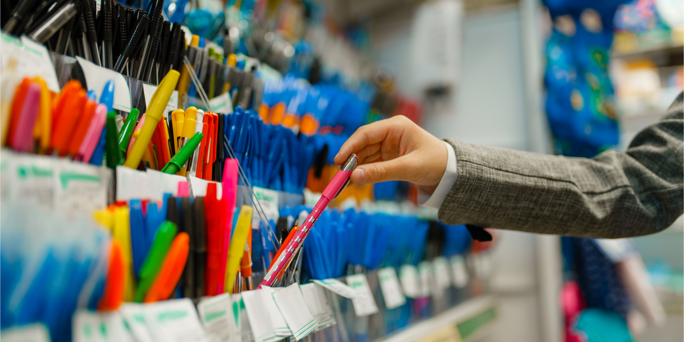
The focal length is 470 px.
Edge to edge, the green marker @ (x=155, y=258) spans 14 millimetres.
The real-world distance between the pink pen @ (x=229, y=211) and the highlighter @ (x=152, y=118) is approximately 124 millimetres.
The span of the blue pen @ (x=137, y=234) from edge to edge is 12 millimetres.
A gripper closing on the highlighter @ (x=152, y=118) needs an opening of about 15 millimetres.
